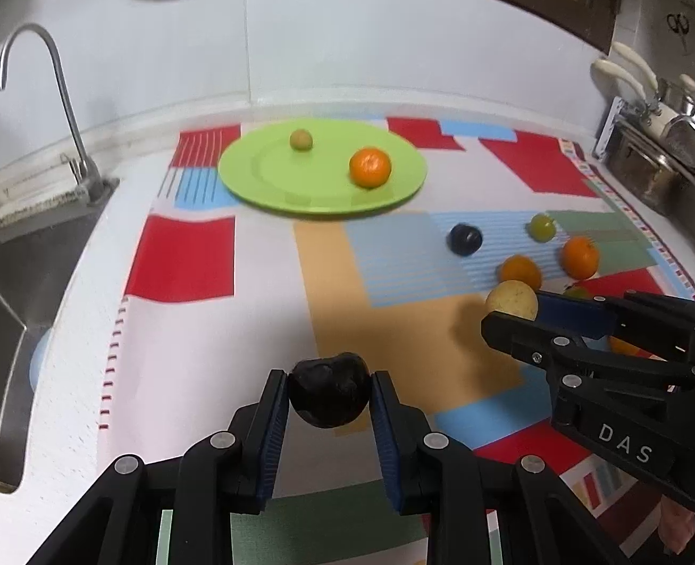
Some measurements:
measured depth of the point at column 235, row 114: 15.0 inches.
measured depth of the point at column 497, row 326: 5.6 inches.
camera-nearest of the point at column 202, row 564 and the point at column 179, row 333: The point at column 202, row 564.
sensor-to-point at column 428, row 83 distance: 16.5 inches.
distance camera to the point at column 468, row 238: 9.7 inches.
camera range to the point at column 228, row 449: 2.7 inches.
